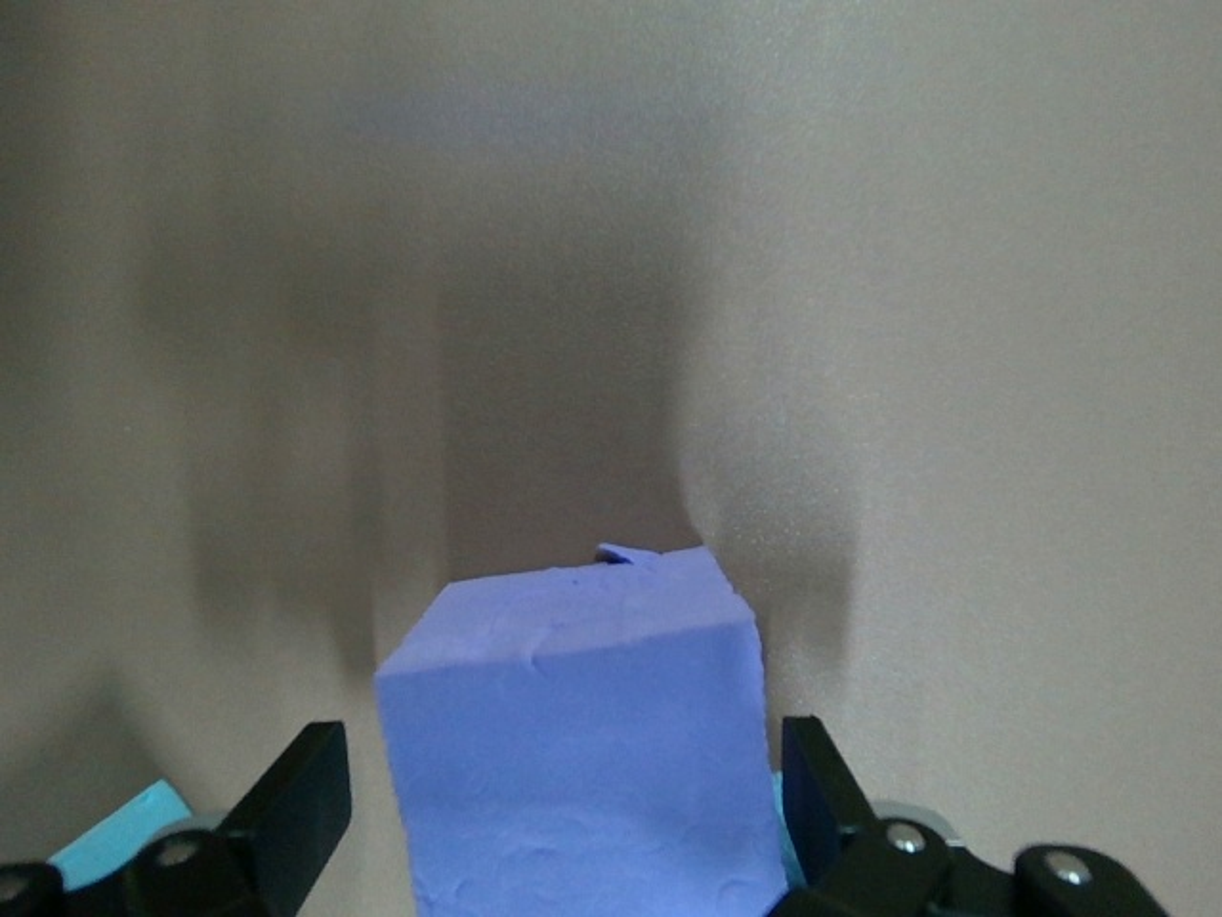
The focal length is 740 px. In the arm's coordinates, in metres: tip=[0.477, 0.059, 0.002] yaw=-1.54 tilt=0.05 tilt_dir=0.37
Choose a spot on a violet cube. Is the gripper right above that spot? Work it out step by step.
Violet cube: pixel (583, 734)
Where the gripper would land: (566, 730)
Error right in the image ≈ 0.007 m
Error up in the image ≈ 0.021 m
Image right, in the arm's axes = (cos(yaw), sin(yaw)) = (cos(-1.54), sin(-1.54)) = (0.031, -1.000)
Image up, in the arm's axes = (-sin(yaw), cos(yaw)) = (1.000, 0.031)
Move = error right × image right + error up × image up = 0.007 × (0.031, -1.000) + 0.021 × (1.000, 0.031) = (0.021, -0.006) m
Goal = tip + move = (0.477, 0.059) + (0.021, -0.006) = (0.498, 0.053) m
Length of the move = √(0.021² + (-0.006)²) = 0.022 m
Lined up (within 0.02 m)? 0.022 ≥ 0.02, so no
